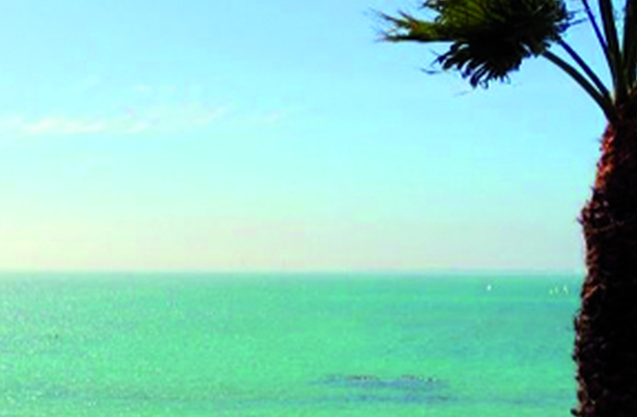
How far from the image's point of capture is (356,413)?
255ft

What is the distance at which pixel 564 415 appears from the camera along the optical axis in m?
77.7

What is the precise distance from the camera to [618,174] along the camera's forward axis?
8647 millimetres

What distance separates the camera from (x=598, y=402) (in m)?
8.55

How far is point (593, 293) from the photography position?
28.3ft

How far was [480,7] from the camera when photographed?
29.9ft

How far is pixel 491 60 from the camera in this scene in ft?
31.7

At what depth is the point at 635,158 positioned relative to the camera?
8.65 m
